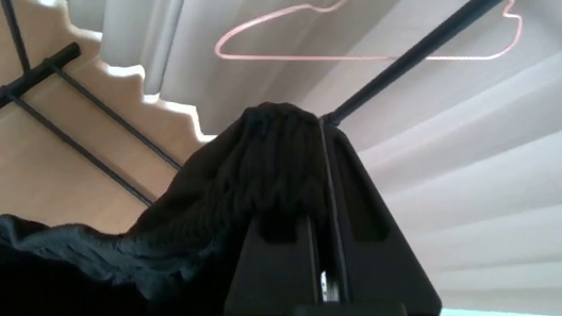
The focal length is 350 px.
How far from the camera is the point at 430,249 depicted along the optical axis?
116.6 cm

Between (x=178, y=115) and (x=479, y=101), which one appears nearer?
(x=479, y=101)

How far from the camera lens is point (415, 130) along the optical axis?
81.8 centimetres

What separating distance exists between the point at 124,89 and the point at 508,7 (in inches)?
47.57

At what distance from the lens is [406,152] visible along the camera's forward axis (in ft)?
2.965

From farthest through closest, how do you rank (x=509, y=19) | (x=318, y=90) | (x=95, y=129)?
(x=95, y=129), (x=318, y=90), (x=509, y=19)

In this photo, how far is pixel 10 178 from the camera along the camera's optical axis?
105.2 cm

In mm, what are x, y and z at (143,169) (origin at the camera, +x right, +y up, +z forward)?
(-482, -41, 1225)

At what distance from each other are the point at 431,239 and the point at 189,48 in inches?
37.84

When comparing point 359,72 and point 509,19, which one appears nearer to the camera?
point 509,19

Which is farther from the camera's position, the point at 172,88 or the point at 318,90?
the point at 172,88

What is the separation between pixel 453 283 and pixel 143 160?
1.191 meters

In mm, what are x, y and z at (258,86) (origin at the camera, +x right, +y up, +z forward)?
(-69, 219, 1062)

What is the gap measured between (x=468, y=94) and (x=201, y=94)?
86.3 centimetres

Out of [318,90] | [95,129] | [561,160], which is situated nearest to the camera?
[561,160]

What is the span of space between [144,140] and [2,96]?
0.442 meters

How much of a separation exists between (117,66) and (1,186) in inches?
21.57

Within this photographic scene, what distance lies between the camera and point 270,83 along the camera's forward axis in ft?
3.408

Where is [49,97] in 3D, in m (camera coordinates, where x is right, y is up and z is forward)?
(-0.783, 0.206, 1.172)

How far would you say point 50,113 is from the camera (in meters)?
1.157

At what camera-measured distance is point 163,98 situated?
4.273 feet

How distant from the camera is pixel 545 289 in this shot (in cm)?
99.4

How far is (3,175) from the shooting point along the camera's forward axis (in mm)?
1046
